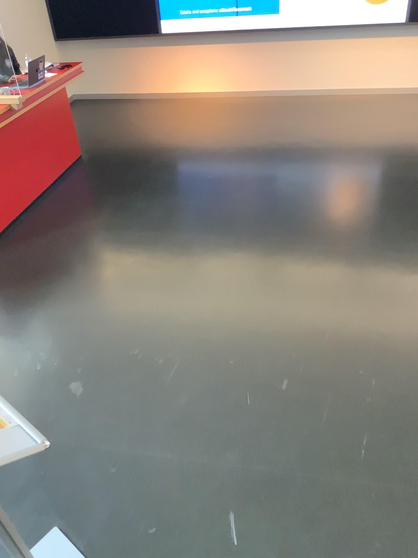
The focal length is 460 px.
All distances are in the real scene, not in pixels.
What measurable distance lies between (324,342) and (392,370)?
388 millimetres

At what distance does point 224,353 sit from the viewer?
2629mm

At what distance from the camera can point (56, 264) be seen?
138 inches

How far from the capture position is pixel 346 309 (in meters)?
2.87

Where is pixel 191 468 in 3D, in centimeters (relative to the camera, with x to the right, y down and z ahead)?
(-7, 87, 206)

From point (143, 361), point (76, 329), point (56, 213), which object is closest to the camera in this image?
point (143, 361)

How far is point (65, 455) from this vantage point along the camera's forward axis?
2.16 meters

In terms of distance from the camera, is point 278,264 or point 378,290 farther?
point 278,264

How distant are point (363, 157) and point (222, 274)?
97.7 inches

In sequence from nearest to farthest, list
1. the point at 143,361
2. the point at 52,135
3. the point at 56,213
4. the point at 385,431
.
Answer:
the point at 385,431 < the point at 143,361 < the point at 56,213 < the point at 52,135

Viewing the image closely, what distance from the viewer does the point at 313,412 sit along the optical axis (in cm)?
227

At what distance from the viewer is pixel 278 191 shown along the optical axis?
14.0ft

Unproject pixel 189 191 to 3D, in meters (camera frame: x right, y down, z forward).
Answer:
(-0.18, -0.77, 4.37)

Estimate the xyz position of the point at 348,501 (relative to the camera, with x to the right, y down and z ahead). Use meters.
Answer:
(0.58, 0.94, 1.91)

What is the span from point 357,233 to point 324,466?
2.02 meters

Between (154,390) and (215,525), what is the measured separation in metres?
0.77

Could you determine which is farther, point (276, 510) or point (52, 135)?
point (52, 135)

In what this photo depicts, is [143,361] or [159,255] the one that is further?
[159,255]

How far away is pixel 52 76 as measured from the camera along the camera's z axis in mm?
4508

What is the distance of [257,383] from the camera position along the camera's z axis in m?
2.44

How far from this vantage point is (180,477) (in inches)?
80.1

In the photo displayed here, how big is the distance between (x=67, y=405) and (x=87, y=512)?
599mm

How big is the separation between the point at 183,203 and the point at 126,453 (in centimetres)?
253
